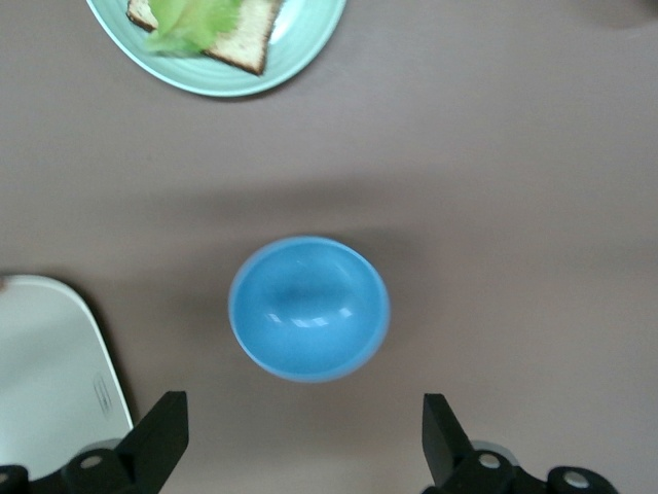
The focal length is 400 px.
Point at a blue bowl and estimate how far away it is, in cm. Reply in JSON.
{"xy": [309, 309], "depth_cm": 38.3}
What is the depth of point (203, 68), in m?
0.318
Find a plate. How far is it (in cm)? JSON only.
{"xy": [304, 25], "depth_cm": 31.4}
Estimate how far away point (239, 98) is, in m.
0.336
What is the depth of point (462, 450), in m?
0.113
